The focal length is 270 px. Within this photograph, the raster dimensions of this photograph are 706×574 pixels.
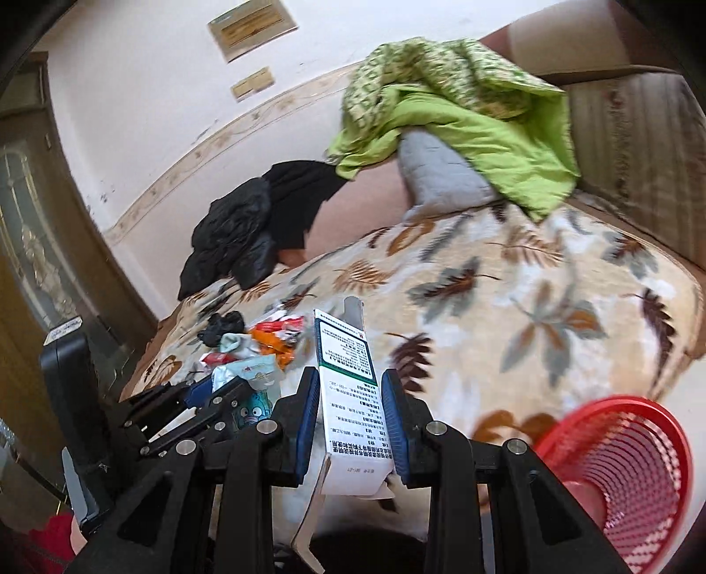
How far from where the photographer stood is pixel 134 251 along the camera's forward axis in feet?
3.537

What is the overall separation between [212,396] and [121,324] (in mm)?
1287

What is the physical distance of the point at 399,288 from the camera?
47.5 cm

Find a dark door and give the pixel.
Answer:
(39, 264)

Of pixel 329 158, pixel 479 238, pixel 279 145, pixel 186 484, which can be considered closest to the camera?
pixel 186 484

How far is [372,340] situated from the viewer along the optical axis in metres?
0.398

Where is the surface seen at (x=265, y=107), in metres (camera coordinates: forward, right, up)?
(0.827, -0.324, 0.783)

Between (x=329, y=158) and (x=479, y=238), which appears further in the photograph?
(x=329, y=158)

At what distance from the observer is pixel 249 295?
2.449 ft

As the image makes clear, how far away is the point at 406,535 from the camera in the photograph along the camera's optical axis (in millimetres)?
180

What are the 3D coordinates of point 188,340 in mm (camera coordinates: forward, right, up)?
(678, -455, -101)

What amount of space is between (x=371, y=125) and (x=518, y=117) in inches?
17.55

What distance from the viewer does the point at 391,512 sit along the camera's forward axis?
0.670 feet

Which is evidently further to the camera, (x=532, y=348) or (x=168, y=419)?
(x=532, y=348)

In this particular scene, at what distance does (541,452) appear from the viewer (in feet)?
0.529

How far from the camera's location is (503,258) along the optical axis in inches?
16.22

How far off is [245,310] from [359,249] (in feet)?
1.129

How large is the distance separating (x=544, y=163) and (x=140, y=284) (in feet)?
5.669
